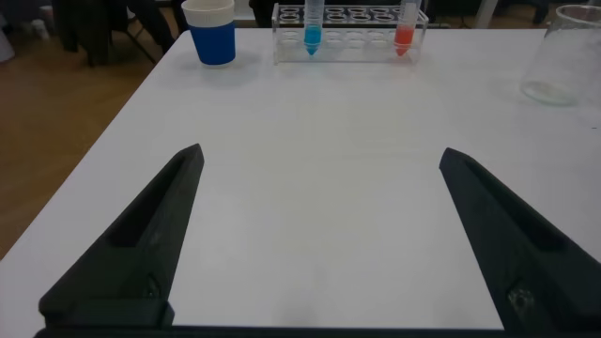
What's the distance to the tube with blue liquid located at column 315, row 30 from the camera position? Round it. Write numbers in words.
forty-seven centimetres

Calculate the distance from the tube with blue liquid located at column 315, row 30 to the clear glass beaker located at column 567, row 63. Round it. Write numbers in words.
thirty-three centimetres

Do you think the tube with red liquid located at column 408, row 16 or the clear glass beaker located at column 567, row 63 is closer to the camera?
the clear glass beaker

